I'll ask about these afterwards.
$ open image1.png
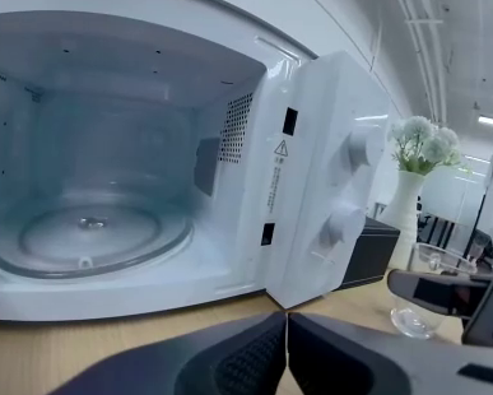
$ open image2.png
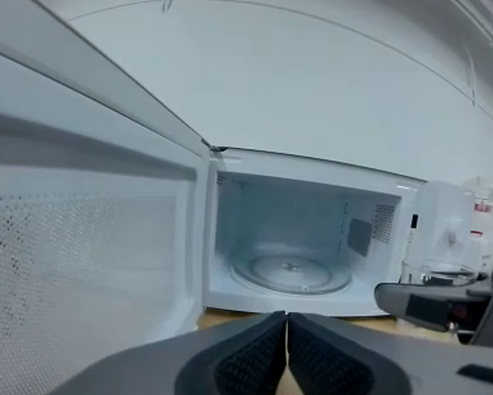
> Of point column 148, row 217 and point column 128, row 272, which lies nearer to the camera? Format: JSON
{"result": "point column 128, row 272"}
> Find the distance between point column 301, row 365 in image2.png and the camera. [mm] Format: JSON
{"result_mm": 78}
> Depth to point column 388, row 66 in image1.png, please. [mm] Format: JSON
{"result_mm": 1796}
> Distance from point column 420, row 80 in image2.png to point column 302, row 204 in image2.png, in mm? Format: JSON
{"result_mm": 1471}
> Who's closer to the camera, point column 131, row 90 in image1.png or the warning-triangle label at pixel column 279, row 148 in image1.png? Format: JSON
{"result": "warning-triangle label at pixel column 279, row 148 in image1.png"}
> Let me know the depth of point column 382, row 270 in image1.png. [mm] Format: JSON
{"result_mm": 253}
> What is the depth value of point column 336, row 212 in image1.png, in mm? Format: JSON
{"result_mm": 160}
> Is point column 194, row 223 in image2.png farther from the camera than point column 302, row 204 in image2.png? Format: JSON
{"result": false}
